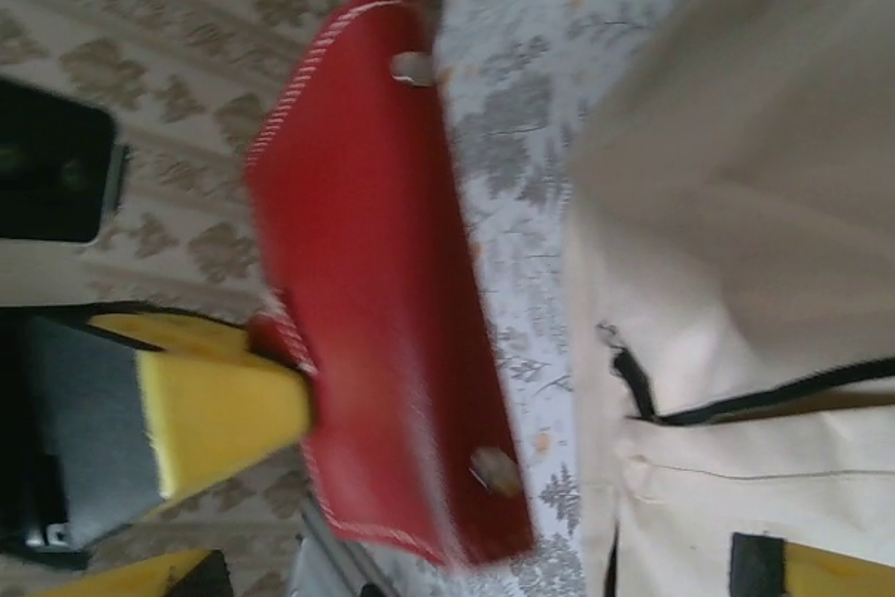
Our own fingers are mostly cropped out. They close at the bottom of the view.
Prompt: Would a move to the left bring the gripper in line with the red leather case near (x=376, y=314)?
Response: yes

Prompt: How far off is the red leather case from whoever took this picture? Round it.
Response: 11 cm

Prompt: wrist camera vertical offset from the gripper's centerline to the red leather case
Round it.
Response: 3 cm up

